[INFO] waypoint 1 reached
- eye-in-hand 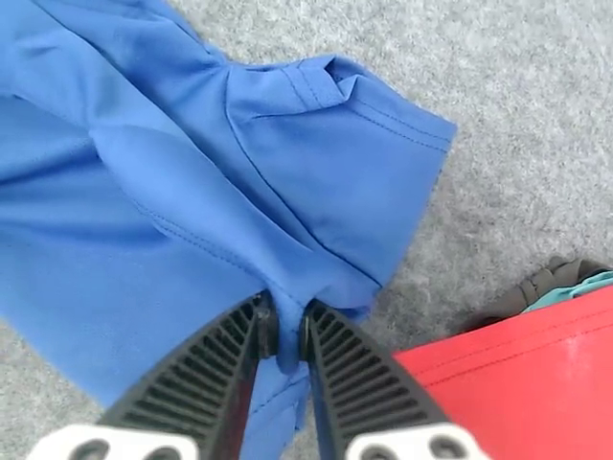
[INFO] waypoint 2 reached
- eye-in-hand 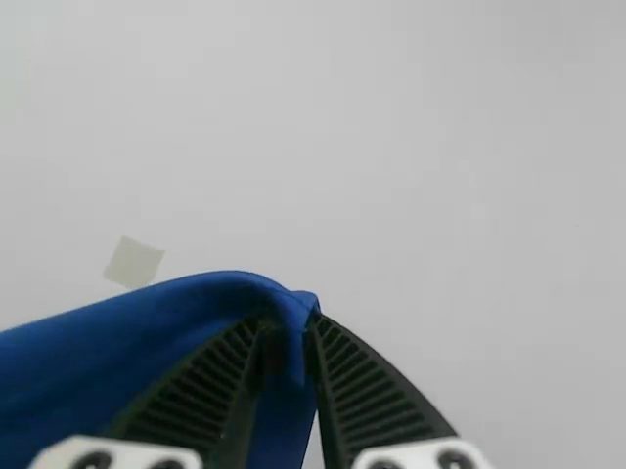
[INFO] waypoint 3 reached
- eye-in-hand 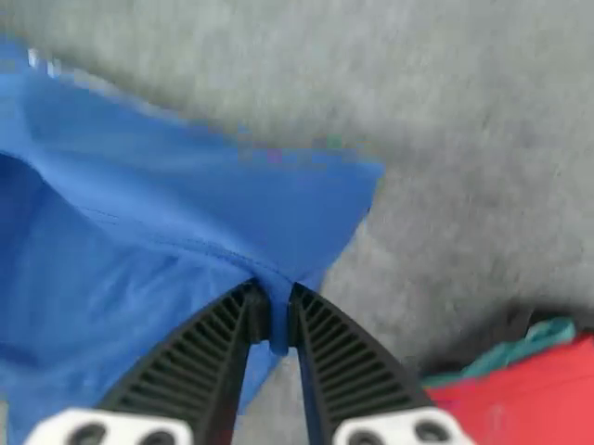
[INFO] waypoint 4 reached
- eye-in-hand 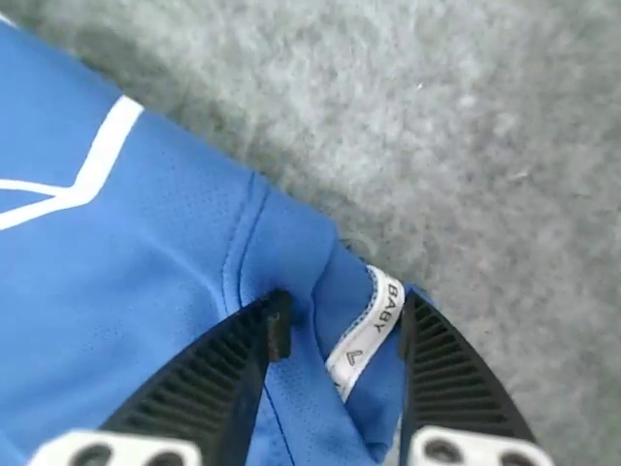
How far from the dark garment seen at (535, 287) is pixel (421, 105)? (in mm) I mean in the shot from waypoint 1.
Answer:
Approximately 118 mm
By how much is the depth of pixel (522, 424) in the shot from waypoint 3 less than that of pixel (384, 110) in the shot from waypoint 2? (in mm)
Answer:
209 mm
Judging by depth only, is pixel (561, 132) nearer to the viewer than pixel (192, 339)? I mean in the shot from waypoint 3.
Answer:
No
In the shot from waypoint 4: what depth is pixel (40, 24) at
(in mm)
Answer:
Approximately 113 mm
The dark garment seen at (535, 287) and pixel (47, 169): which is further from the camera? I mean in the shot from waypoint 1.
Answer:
The dark garment seen at (535, 287)
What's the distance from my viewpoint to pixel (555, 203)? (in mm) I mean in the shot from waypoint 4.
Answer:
Approximately 125 mm
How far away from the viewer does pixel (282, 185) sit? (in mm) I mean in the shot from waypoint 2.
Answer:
Approximately 424 mm
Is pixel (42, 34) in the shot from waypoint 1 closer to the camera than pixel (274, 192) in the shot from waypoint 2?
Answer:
Yes
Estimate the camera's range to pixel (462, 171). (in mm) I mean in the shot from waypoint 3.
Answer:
Approximately 277 mm
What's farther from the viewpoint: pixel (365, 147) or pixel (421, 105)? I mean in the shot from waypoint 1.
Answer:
Pixel (421, 105)
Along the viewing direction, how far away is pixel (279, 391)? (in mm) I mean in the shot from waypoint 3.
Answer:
Approximately 276 mm
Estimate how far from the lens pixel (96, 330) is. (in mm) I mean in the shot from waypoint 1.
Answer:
Approximately 175 mm
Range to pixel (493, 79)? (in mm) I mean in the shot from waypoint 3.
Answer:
Approximately 275 mm
